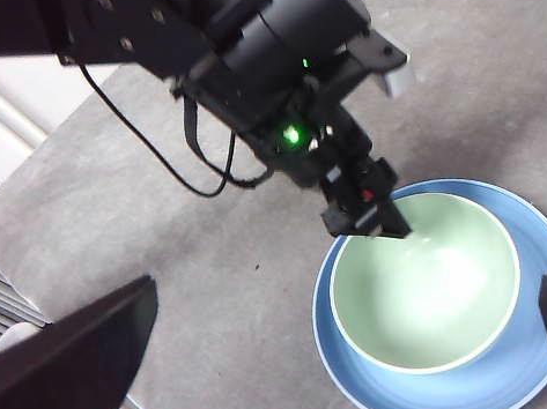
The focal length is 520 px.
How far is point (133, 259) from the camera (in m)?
0.56
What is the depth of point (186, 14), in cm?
25.7
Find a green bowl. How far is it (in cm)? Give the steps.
Location: (422, 300)
Edge pixels: (351, 345), (503, 226)
Apparent size = sqrt((503 - 351)^2 + (345 - 226)^2) = 193 px
Real size: about 13.7 cm
Distance = focal length * real size / apparent size = 520 * 13.7 / 193 = 36.9 cm
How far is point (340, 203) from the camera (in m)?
0.36
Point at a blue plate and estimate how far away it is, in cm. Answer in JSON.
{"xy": [468, 398], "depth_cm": 35.6}
